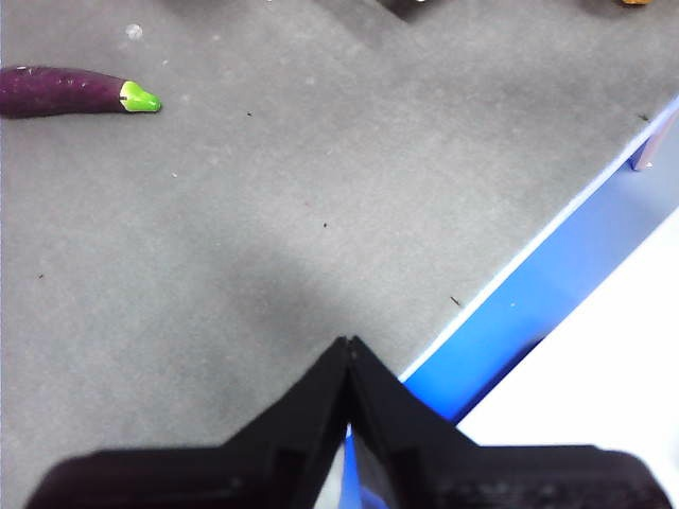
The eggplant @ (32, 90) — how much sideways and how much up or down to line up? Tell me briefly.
About 27.6 cm to the left and 5.8 cm up.
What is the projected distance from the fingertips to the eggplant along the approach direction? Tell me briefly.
Estimated 33.9 cm.
